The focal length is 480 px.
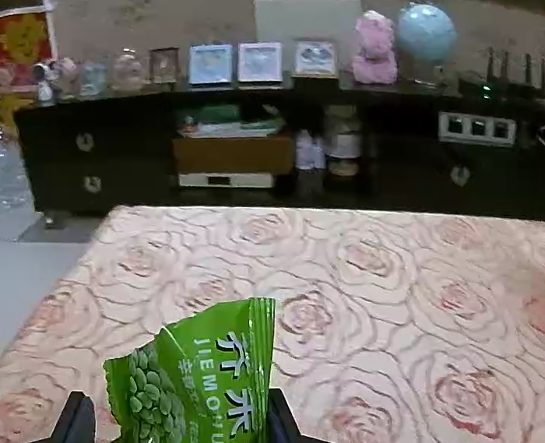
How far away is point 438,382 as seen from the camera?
1.180 feet

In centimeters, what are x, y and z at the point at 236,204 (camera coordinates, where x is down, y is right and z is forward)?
(-5.2, -10.9, 145.7)

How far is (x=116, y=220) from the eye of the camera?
63.9cm

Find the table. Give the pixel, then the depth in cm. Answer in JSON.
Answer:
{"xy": [453, 322], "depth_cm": 43.0}

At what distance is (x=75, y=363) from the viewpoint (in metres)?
0.375

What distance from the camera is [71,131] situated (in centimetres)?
137.6

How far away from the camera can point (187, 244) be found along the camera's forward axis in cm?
57.3

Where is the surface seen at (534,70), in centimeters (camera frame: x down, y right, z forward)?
(-52.6, 89.8, 139.4)

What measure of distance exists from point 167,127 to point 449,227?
3.247ft

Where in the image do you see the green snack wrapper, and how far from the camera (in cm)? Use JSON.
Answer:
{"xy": [192, 431], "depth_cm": 9.8}

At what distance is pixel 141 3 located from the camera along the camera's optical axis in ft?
5.312

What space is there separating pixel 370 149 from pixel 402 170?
0.400ft

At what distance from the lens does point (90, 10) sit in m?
1.632

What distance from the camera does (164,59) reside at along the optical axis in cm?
137.1

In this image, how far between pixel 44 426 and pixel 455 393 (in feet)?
1.058

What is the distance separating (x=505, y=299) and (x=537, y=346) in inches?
3.08

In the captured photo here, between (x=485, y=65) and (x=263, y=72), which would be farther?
(x=485, y=65)

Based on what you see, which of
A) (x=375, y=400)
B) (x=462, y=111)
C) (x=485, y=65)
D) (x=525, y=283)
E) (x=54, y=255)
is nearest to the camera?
(x=375, y=400)

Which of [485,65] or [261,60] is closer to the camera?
[261,60]
